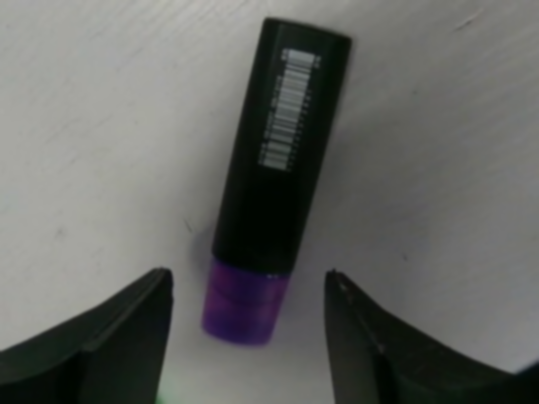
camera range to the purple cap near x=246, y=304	158 mm.
